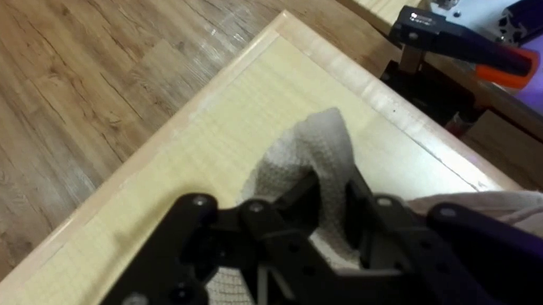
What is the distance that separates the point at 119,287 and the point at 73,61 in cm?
155.0

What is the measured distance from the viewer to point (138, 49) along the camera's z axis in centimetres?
138.4

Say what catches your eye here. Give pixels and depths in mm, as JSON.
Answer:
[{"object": "black-and-orange clamp", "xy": [463, 48], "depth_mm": 275}]

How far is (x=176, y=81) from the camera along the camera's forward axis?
1.315 metres

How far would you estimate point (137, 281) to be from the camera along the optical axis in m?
0.090

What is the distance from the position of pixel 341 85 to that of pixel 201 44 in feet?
3.668

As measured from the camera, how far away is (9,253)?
1228mm

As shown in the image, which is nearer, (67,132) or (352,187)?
(352,187)

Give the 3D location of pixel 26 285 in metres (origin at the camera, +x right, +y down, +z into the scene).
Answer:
(-0.200, 0.109, 0.309)

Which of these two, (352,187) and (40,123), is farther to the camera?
(40,123)

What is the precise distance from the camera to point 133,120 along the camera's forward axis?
1.293m

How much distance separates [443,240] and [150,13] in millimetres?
1512

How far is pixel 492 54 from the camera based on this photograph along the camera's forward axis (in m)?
0.270

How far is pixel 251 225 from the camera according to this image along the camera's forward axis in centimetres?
11.5

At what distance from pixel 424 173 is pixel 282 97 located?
12.4 cm

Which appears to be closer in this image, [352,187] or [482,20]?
[352,187]

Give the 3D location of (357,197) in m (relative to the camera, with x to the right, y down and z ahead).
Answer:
(0.031, 0.016, 0.139)

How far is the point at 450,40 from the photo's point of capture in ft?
0.902
